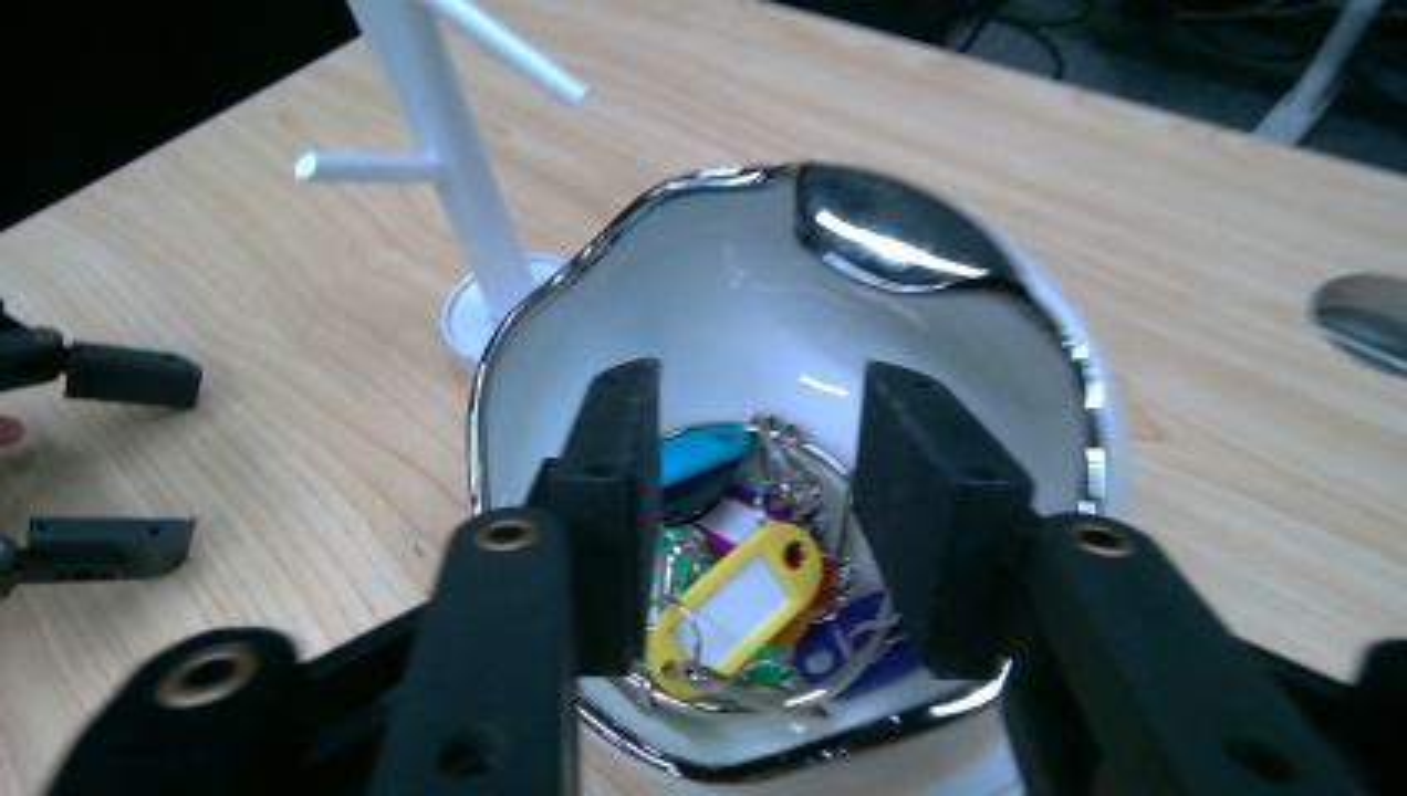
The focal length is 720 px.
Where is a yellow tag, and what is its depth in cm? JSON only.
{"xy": [748, 595], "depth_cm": 16.3}
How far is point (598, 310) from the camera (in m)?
0.18
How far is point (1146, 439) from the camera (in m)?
0.23
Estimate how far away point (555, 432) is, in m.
0.18
